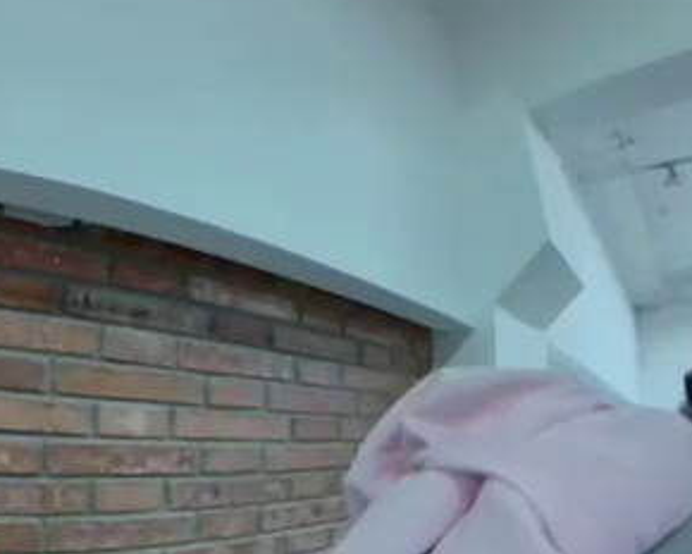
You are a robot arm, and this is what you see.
distance camera to the point at (409,127): 0.976 m
the point at (402,352) camera distance: 0.932 m
the point at (5,239) distance from viewpoint: 0.405 m
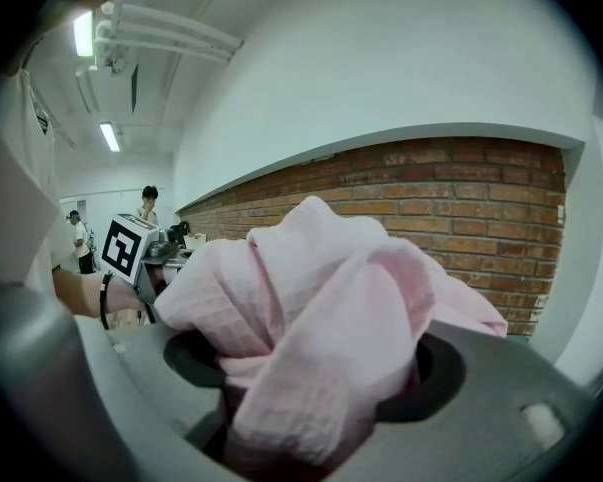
distance camera to the point at (446,222): 0.380 m
the point at (313,145) camera distance: 0.502 m
the point at (308,103) distance from viewpoint: 0.470 m
